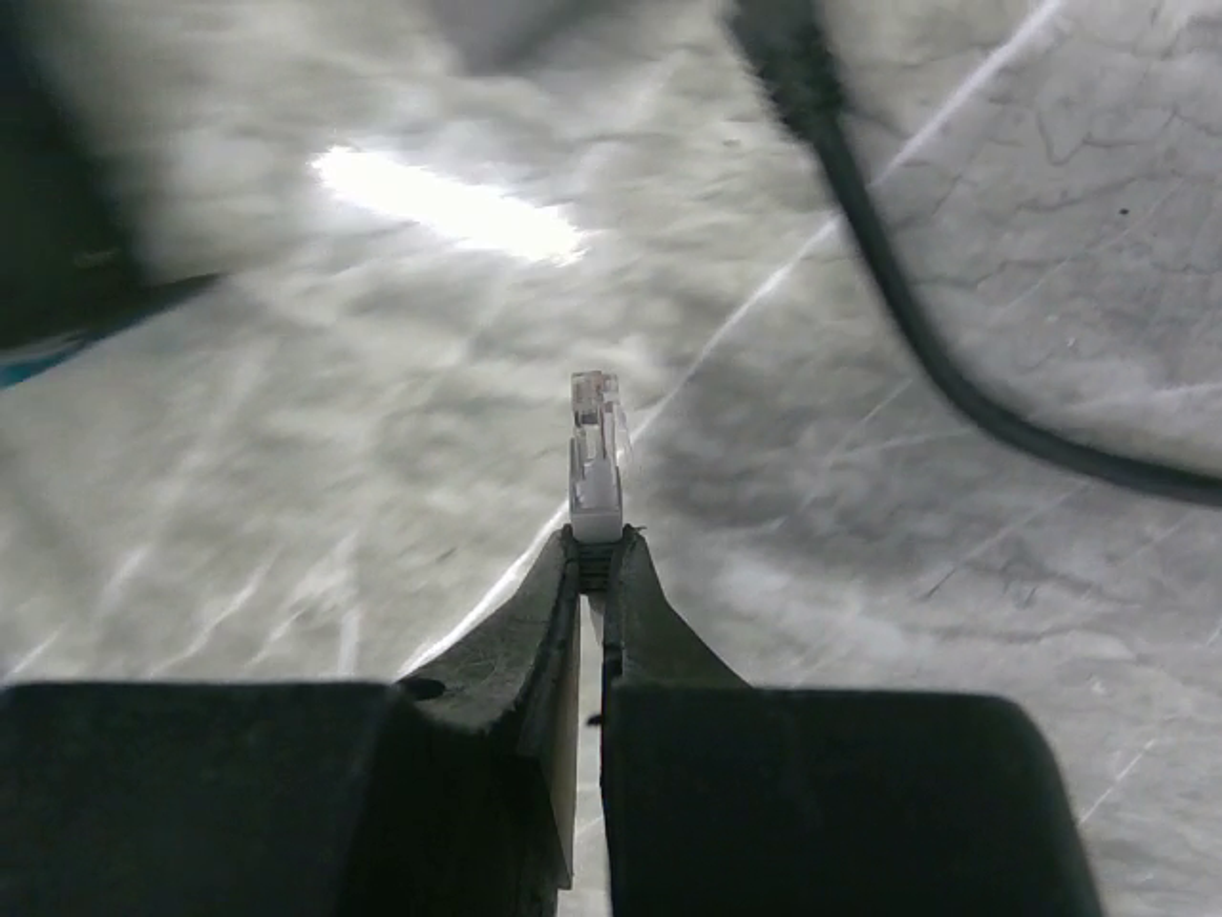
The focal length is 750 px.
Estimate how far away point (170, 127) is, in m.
0.147
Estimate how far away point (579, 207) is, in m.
0.142
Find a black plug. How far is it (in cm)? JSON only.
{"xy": [778, 33], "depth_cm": 12.1}
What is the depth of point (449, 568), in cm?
19.3
